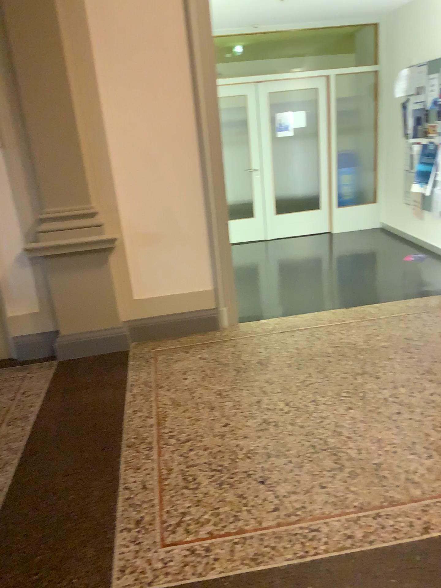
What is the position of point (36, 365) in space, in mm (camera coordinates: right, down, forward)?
(-1378, 586, 3670)

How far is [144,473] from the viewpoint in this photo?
2.34 meters

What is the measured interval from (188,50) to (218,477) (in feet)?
9.10

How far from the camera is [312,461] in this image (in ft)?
7.61

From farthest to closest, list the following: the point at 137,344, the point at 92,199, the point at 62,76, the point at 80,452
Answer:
1. the point at 137,344
2. the point at 92,199
3. the point at 62,76
4. the point at 80,452

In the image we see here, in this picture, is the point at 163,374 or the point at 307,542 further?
the point at 163,374

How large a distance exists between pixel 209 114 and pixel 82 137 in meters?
0.92

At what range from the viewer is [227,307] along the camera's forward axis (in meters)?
4.00

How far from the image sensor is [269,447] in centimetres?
245

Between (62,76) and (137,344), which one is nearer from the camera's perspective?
(62,76)

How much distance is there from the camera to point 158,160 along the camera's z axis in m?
3.59

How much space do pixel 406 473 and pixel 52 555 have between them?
5.04ft

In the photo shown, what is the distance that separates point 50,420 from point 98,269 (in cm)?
122

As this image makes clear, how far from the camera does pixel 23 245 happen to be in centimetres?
360

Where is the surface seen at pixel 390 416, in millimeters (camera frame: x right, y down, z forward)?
(918, 688, 2611)

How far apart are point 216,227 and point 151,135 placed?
832mm

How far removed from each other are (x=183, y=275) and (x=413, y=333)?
1783 millimetres

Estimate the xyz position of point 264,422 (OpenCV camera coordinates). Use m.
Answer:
(0.25, 0.74, 2.67)

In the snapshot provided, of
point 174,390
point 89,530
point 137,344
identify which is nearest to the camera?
point 89,530

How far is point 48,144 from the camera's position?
3381 mm

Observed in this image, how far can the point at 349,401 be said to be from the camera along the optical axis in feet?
9.11

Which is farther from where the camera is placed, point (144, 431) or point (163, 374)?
point (163, 374)

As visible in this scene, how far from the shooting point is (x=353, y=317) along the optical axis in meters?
3.95
